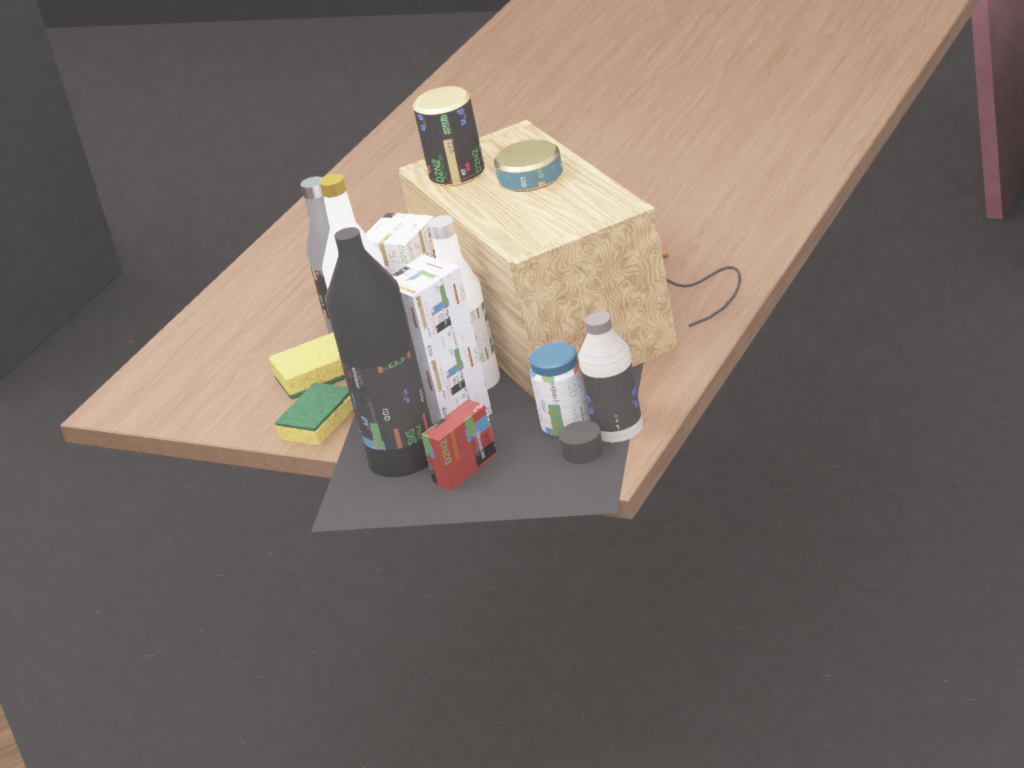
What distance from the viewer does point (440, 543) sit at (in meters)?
3.87

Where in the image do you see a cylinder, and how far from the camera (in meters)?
(581,442), 2.493 meters

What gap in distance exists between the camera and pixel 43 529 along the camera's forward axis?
4.16m

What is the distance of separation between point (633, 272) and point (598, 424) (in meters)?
0.21

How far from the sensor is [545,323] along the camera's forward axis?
101.66 inches

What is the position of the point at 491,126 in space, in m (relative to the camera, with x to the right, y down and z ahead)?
(-0.032, -0.406, 3.354)

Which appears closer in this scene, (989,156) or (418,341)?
(418,341)

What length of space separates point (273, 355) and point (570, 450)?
19.49 inches

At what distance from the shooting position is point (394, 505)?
250.4 cm

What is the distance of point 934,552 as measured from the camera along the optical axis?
141.32 inches

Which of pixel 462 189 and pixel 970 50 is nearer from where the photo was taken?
pixel 462 189

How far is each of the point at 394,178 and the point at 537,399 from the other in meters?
0.81

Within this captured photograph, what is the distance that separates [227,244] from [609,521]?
161.0 cm

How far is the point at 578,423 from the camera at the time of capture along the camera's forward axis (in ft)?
8.29

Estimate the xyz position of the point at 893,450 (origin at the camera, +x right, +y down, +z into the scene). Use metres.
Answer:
(0.692, 0.121, 3.861)

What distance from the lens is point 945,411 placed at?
3.94m

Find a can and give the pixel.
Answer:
(528, 165)

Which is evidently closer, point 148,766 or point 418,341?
point 418,341

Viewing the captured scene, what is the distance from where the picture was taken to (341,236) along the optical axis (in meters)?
2.42
